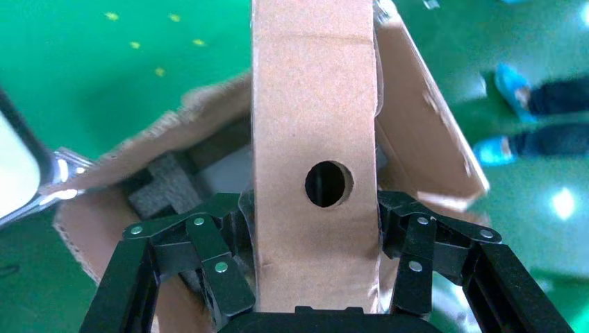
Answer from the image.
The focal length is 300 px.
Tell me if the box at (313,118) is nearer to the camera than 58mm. no
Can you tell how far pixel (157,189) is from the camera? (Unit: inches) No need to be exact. 17in
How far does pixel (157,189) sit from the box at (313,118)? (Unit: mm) 383mm
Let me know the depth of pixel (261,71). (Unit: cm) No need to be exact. 12cm
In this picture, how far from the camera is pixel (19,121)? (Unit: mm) 471mm
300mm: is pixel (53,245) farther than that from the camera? yes
